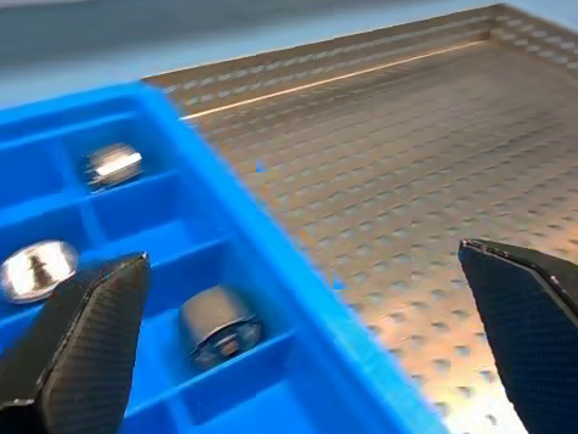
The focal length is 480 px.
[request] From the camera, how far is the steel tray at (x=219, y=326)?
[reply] ~20.7 centimetres
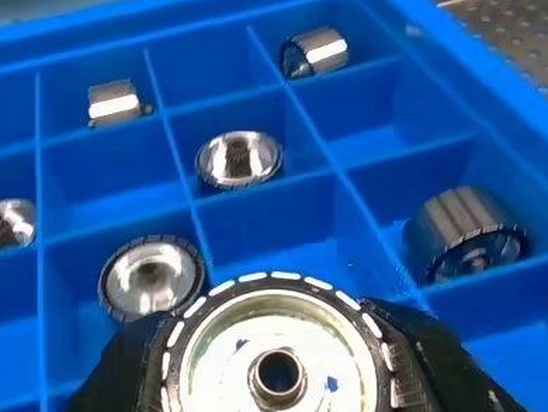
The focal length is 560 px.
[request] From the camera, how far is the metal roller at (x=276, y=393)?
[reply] ~7.9 centimetres
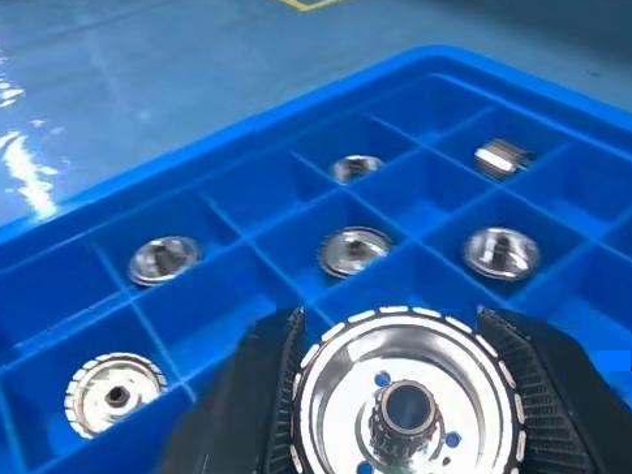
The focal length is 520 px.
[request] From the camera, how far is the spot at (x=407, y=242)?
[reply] ~21.8 centimetres
